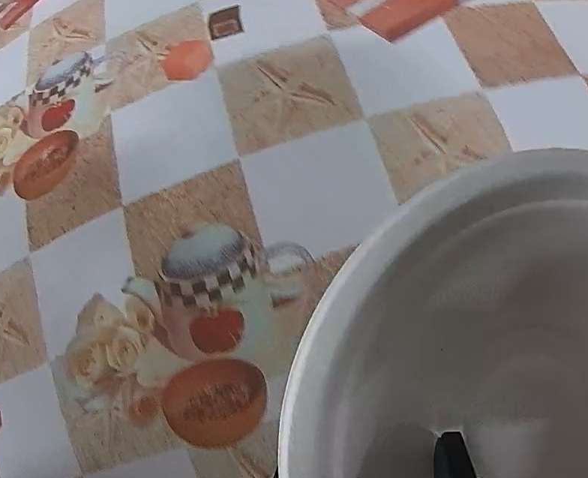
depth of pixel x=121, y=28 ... 28 cm
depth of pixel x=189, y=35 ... 26 cm
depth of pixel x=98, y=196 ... 24 cm
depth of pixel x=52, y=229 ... 24 cm
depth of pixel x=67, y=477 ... 20 cm
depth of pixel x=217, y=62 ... 25 cm
